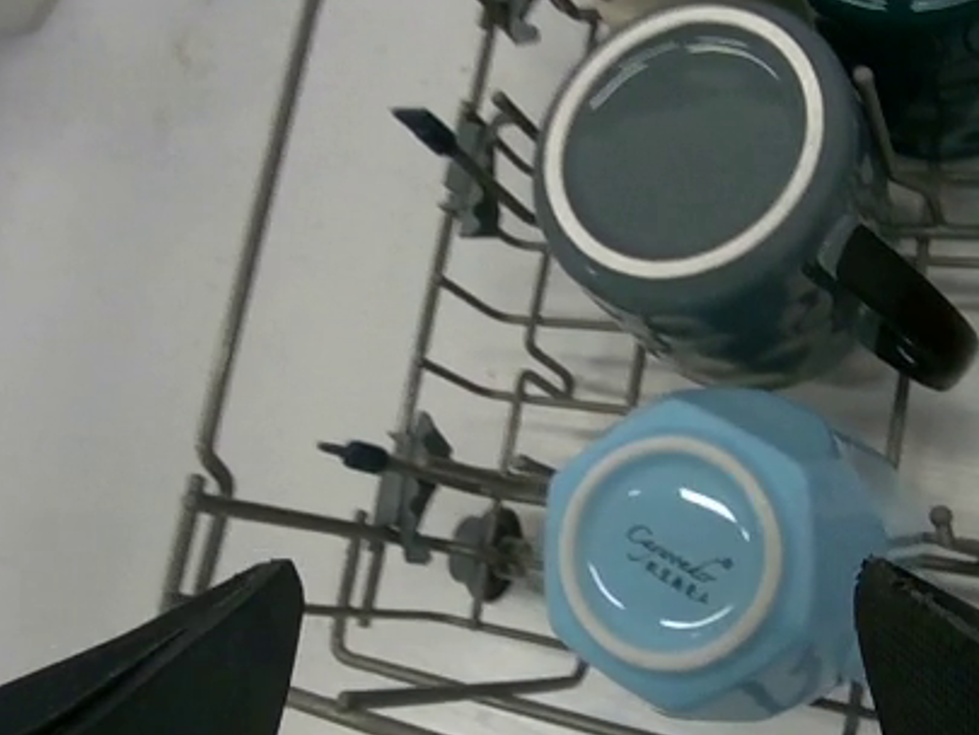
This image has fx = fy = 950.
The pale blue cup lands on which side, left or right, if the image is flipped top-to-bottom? right
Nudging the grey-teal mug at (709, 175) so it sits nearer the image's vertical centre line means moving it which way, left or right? left
